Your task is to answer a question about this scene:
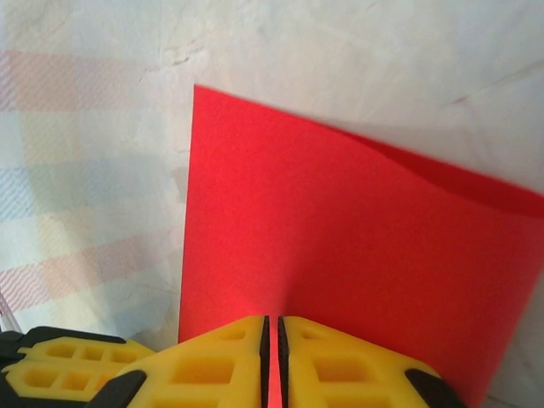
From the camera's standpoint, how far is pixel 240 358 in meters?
0.067

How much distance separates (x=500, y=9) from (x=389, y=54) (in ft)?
0.056

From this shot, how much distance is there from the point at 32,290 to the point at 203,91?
1.190 feet

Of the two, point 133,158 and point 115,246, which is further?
point 115,246

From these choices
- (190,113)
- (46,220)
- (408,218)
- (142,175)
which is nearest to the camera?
(408,218)

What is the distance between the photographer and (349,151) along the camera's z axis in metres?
0.071

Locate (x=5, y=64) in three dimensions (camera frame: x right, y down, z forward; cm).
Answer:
(-19.2, -10.1, 24.6)

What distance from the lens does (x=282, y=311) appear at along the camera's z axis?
9.5 centimetres

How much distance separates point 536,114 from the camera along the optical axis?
0.164 feet

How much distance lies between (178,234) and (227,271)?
2.8cm

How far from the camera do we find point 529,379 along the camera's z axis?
0.188 ft

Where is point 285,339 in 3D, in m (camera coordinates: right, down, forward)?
(0.003, 0.030, 0.077)

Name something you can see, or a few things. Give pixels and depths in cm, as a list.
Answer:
- pale marbled table (361, 51): 6.6 cm
- red sheet (343, 237): 7.6 cm

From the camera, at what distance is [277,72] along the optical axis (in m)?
0.080

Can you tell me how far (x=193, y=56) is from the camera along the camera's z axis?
0.328 feet

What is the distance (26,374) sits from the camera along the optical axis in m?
0.120

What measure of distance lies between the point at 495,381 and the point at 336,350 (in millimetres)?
28

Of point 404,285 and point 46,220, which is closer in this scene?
point 404,285
